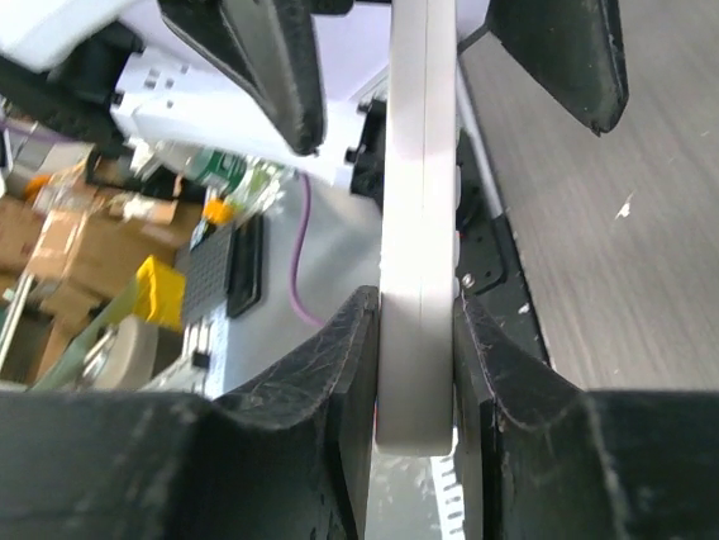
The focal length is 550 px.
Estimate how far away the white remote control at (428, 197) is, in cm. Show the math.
Real span: about 1.9 cm
Opposite edges: (384, 196), (455, 199)
Span in the image = sqrt((455 - 384)^2 + (199 - 196)^2) = 71 px
Depth = focal length * real span / span in the image = 550 * 1.9 / 71 = 14.7 cm
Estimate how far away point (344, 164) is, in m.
0.448
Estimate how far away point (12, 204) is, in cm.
324.0
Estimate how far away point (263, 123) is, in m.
0.438
